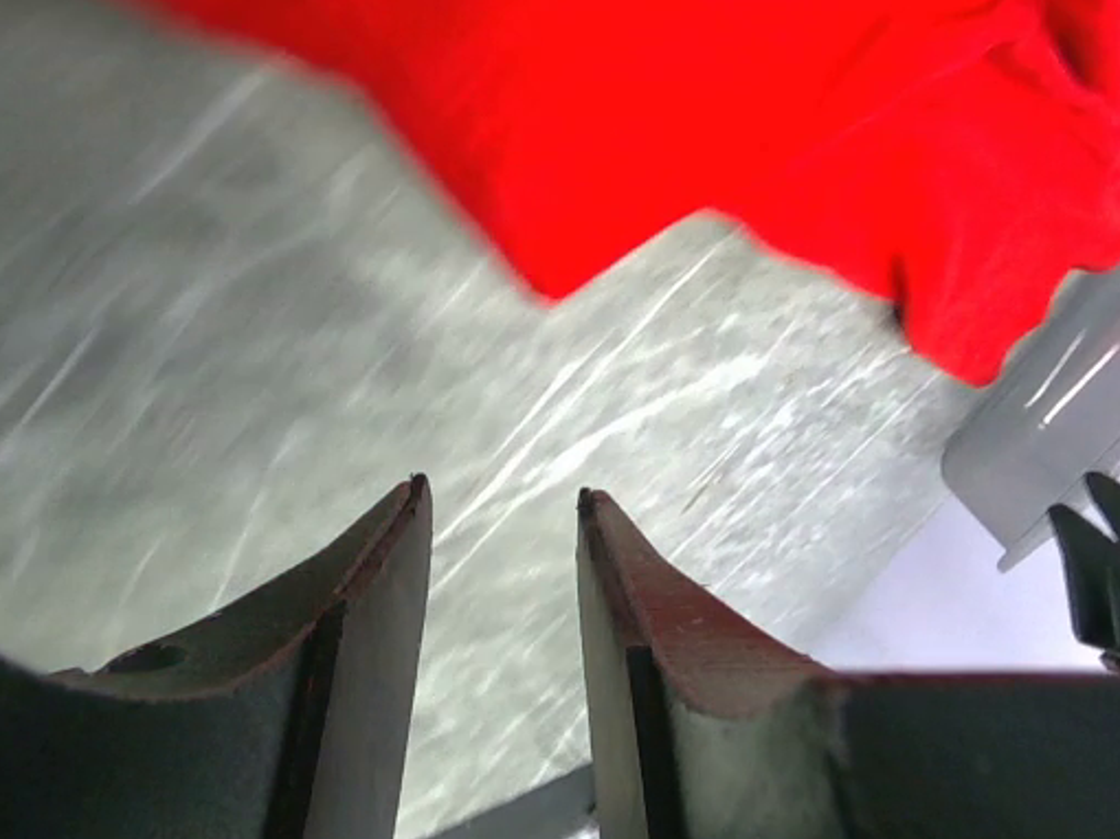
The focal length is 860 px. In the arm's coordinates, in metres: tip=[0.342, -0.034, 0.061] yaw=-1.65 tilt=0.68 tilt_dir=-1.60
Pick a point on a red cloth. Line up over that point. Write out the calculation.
Red cloth: at (927, 73)
Where the gripper would land: (350, 339)
Error right in the image ≈ 0.152 m
Error up in the image ≈ 0.020 m
Image right, in the arm's axes = (cos(yaw), sin(yaw)) = (cos(-1.65), sin(-1.65)) = (-0.079, -0.997)
Image up, in the arm's axes = (-sin(yaw), cos(yaw)) = (0.997, -0.079)
Move = error right · image right + error up · image up = 0.152 · (-0.079, -0.997) + 0.020 · (0.997, -0.079) = (0.008, -0.153) m
Goal = tip + move = (0.342, -0.034) + (0.008, -0.153) = (0.350, -0.187) m
Distance to move = √(0.008² + (-0.153)²) = 0.153 m
Lined up before the move (within 0.02 m)? 0.153 ≥ 0.02, so no
